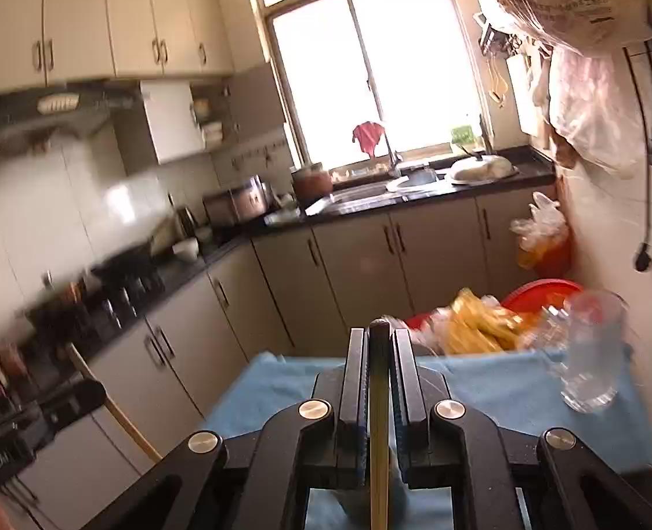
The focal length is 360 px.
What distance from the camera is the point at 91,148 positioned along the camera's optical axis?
4.896ft

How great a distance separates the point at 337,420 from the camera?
0.261 ft

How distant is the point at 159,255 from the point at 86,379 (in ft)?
6.169

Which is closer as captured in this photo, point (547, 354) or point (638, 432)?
point (638, 432)

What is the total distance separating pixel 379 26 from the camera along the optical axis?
171.2 centimetres

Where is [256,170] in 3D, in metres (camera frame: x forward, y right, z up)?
(2.265, -0.470, 0.610)

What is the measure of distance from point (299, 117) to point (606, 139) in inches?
77.09

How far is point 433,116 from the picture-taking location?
182.9 cm

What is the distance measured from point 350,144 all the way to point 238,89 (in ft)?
2.722

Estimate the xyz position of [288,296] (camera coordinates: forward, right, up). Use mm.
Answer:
(1886, -200, -166)

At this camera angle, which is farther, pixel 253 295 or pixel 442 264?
pixel 253 295

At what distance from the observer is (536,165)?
4.217 feet

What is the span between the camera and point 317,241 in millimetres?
1673

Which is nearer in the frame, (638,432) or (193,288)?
(638,432)

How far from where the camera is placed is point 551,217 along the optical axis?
1.005m

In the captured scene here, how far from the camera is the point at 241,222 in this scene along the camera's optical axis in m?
1.779

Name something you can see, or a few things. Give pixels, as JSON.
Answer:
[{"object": "glass mug", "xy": [591, 357]}]

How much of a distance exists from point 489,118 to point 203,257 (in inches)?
62.05
